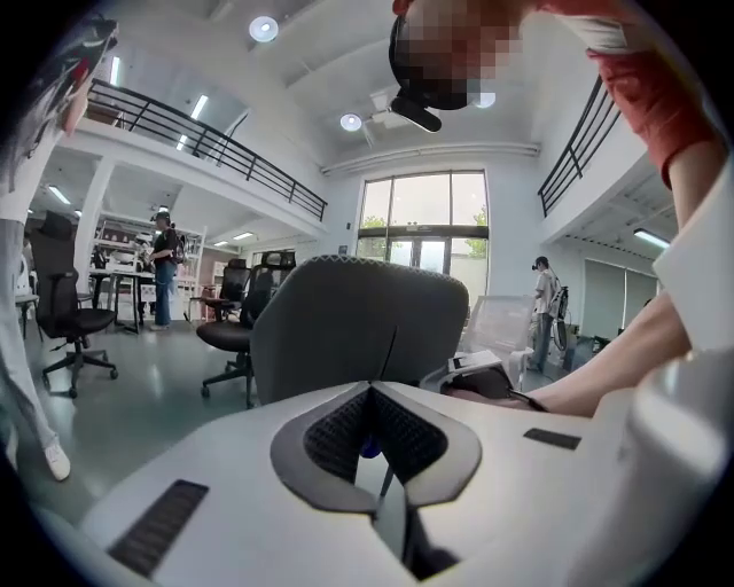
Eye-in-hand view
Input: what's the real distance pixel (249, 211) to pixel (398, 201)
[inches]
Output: 157.7
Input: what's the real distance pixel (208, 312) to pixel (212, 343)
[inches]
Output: 104.5
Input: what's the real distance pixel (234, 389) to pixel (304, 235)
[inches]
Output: 195.5
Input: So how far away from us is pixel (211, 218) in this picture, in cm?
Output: 355.8
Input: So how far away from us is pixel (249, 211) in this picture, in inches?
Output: 132.9
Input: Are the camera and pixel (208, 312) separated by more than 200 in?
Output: no
